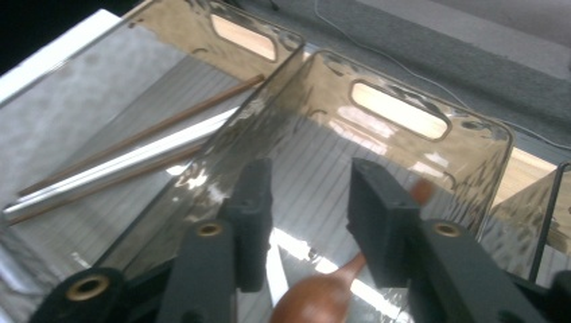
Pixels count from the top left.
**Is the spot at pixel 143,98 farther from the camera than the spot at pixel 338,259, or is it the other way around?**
The spot at pixel 143,98

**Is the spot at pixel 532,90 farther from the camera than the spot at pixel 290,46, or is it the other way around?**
The spot at pixel 532,90

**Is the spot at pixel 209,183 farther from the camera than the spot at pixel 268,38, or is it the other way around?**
The spot at pixel 268,38

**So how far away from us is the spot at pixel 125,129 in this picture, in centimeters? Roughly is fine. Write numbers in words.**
Twenty-nine centimetres

